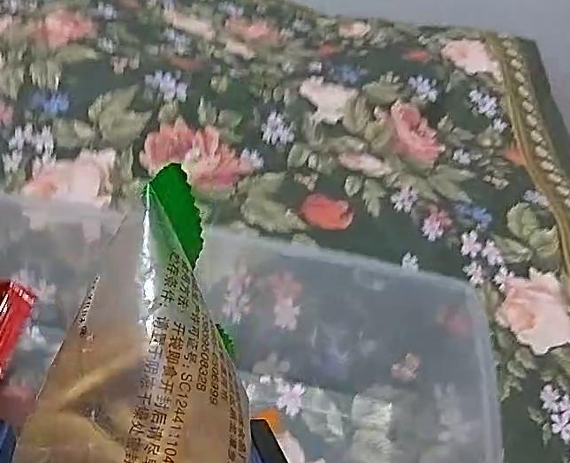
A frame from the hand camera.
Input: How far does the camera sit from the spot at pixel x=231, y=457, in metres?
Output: approximately 0.089 m
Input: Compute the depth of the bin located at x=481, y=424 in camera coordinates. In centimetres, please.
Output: approximately 14.8 cm
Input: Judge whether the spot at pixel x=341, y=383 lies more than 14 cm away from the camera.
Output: yes
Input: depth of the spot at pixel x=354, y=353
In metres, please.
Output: approximately 0.212 m
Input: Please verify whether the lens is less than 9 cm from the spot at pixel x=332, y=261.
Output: no
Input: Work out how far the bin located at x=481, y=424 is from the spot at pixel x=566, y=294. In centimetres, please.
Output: approximately 17.6 cm
